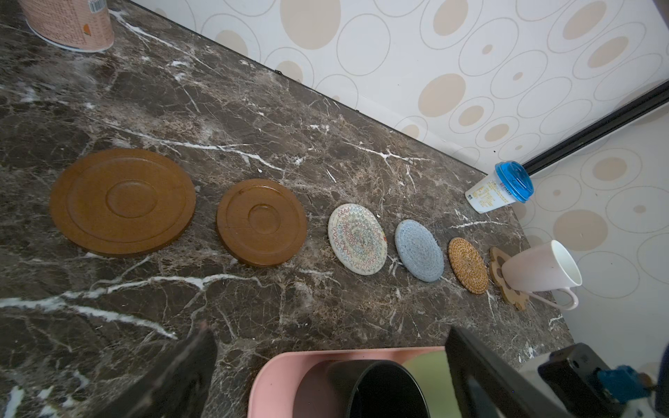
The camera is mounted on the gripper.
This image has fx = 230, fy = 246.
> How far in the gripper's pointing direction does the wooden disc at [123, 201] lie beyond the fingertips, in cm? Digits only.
14.3
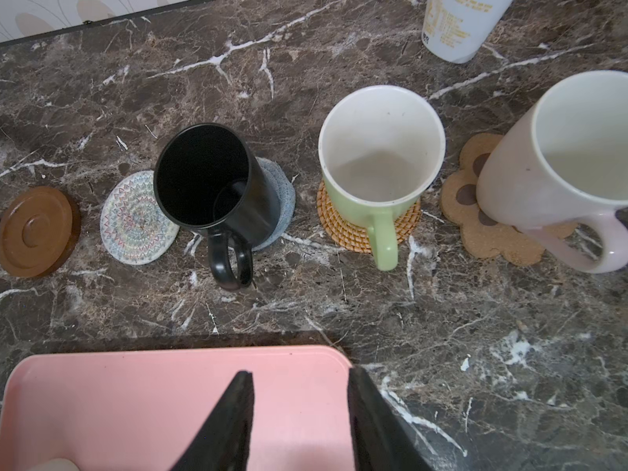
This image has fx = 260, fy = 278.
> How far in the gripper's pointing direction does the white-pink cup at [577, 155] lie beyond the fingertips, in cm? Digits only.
14.8
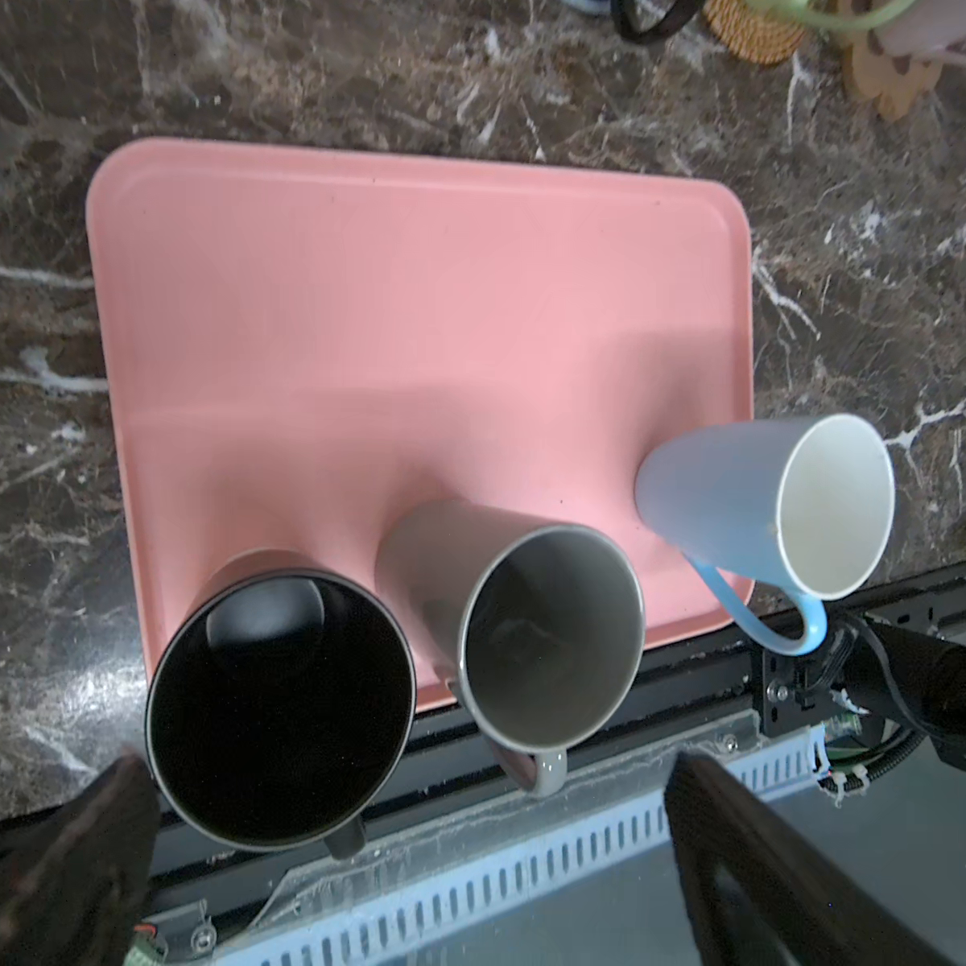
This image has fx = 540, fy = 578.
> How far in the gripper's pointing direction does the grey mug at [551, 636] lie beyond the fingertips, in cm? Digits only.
13.4
